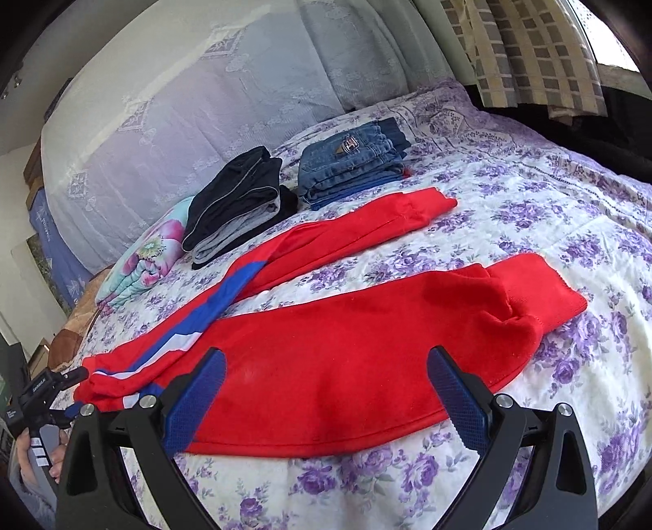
<question>What's the distance from my viewpoint to the floral quilt @ (151, 258)?</question>
<answer>Approximately 54.2 cm.</answer>
<question>Measure the spot at pixel (246, 242) to the spot at pixel (365, 153), straight line.</question>
<answer>Approximately 30.8 cm.</answer>
<question>How much more remote from the camera is the spot at pixel (290, 258) than the spot at pixel (452, 447)?</question>
<answer>Approximately 21.4 cm.</answer>
<question>How far would I have to move to get from the floral quilt @ (151, 258) to the spot at pixel (452, 447) in a straight line?</question>
<answer>Approximately 70.6 cm.</answer>
<question>How long would a straight line from the spot at pixel (186, 240) to the spot at pixel (290, 258) be?</question>
<answer>Approximately 33.8 cm.</answer>
<question>Tell me the distance from the viewpoint to the spot at pixel (365, 153).</question>
<answer>Approximately 44.4 cm.</answer>
